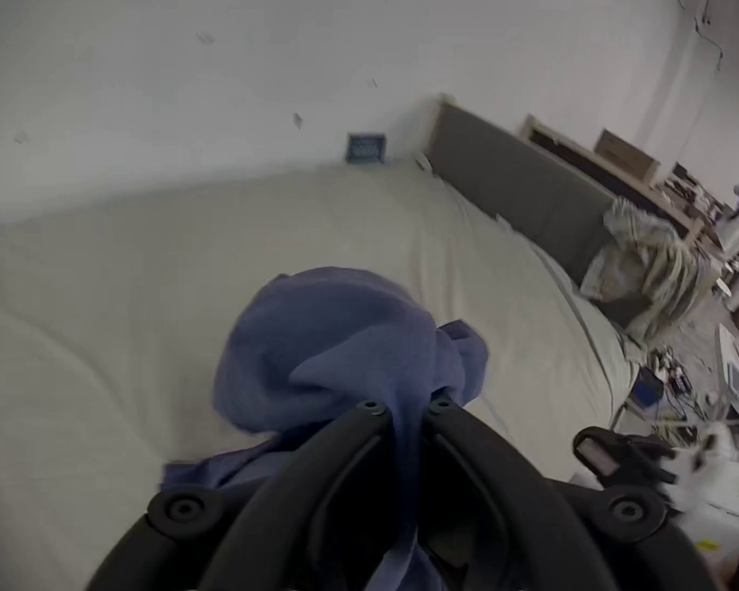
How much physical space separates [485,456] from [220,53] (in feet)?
3.451

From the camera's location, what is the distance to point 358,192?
38.53 inches

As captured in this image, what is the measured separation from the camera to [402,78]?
996mm

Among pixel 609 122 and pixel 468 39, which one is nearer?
pixel 468 39

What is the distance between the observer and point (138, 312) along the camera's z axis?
19.70 inches

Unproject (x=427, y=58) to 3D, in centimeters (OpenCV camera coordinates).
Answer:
(21.5, -94.6, 96.6)

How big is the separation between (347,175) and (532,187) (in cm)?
65.1

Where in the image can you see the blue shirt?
(330,347)

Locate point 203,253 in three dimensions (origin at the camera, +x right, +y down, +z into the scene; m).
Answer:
(-0.388, -0.085, 0.649)

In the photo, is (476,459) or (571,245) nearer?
(476,459)

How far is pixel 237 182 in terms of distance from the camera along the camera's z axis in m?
0.894

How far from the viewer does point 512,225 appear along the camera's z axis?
0.952 meters

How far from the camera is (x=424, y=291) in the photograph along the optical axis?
2.292 feet

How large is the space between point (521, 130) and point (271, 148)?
4.922ft

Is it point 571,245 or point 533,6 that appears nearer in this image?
point 571,245

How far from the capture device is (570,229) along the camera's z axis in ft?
2.516

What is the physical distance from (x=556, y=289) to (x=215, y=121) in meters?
1.172

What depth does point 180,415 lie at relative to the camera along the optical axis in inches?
16.06
